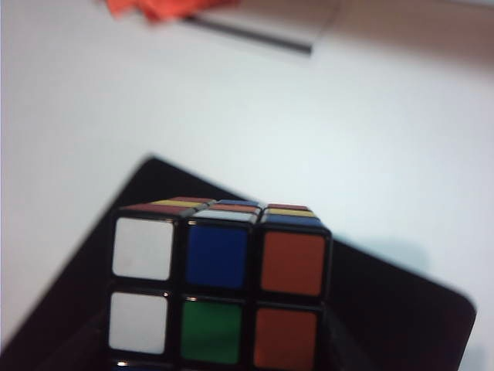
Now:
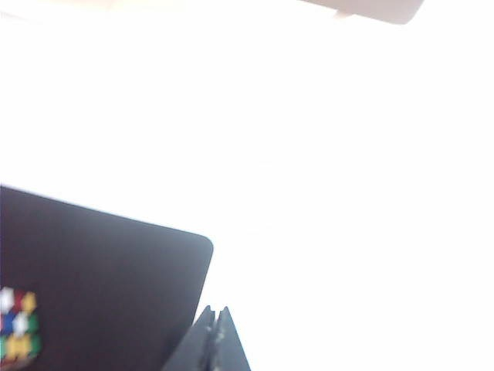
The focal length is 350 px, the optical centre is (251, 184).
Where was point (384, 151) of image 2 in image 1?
out of view
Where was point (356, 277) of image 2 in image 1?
out of view
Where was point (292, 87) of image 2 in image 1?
out of view
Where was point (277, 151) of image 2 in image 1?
out of view
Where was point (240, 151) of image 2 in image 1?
out of view
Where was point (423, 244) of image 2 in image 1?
out of view
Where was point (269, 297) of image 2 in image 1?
out of view
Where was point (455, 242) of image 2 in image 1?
out of view
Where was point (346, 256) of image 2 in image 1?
out of view
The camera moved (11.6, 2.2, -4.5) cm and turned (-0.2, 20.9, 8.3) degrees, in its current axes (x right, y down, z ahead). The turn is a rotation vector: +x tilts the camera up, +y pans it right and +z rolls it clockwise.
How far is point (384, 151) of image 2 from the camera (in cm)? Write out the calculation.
In image 1: out of view, so can't triangulate
Depth ~ 44.8 cm
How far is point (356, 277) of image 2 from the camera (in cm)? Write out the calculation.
In image 1: out of view, so can't triangulate
Depth ~ 38.3 cm
